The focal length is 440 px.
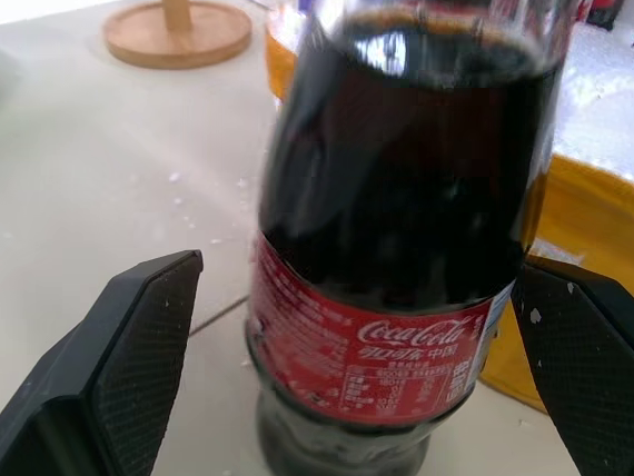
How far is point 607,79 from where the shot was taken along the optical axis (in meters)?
0.158

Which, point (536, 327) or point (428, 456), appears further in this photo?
point (428, 456)

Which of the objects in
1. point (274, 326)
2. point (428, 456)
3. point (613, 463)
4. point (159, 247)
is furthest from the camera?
point (159, 247)

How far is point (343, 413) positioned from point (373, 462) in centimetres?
4.1

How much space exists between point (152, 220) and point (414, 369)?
180 mm

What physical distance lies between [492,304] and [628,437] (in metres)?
0.029

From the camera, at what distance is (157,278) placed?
0.260ft

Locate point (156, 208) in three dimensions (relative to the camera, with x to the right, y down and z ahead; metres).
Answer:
(-0.085, -0.016, 0.232)

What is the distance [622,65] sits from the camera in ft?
0.546

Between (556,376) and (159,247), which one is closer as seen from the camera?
(556,376)

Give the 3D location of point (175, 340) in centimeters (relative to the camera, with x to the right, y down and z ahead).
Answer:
(-2.7, 2.0, 8.4)

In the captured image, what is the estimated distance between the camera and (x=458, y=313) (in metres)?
0.079

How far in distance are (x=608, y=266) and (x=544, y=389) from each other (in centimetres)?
4.9

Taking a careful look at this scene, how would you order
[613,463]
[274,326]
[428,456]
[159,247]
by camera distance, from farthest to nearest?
[159,247] > [428,456] > [274,326] > [613,463]

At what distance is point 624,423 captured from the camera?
6.3 centimetres

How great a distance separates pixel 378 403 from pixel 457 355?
0.060ft

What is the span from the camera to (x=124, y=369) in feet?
0.210

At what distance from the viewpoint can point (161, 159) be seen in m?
0.262

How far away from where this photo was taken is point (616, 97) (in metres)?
0.148

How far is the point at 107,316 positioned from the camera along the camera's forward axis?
0.067m

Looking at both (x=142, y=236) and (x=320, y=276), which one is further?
(x=142, y=236)

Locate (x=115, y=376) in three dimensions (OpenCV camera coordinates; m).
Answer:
(-0.028, 0.020, 0.062)
